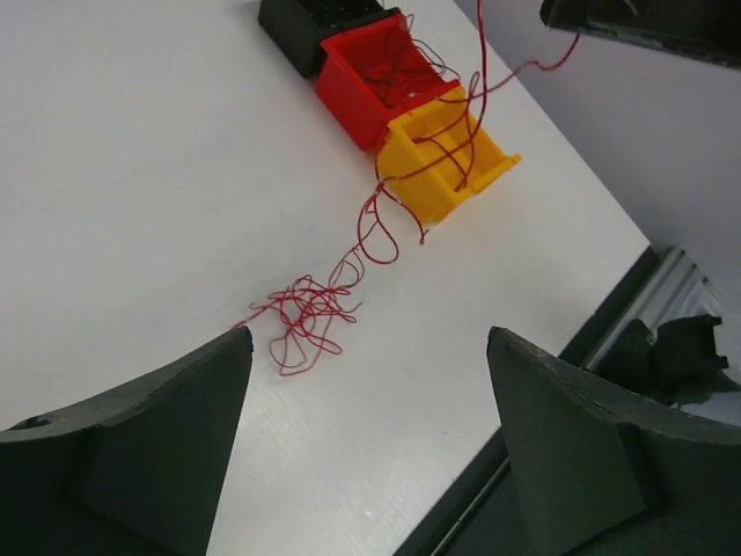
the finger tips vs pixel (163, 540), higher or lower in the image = higher
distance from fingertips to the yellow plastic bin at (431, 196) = 0.396 m
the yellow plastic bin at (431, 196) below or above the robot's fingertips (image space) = above
